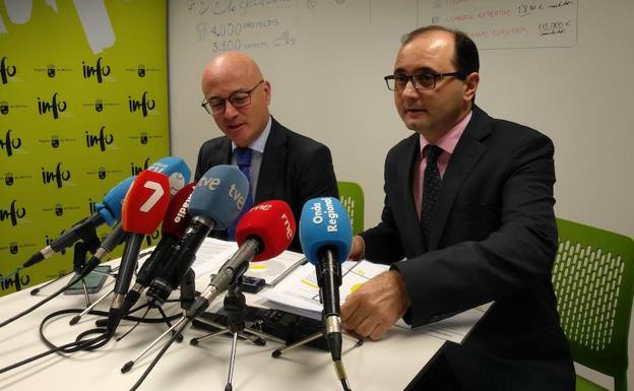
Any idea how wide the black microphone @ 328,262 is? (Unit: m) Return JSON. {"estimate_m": 0.06}
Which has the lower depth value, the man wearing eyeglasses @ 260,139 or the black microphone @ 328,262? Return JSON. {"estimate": "black microphone"}
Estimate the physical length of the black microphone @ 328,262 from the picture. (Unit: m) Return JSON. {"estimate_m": 0.30}
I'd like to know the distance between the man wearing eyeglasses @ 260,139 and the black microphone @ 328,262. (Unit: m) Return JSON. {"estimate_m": 1.04}
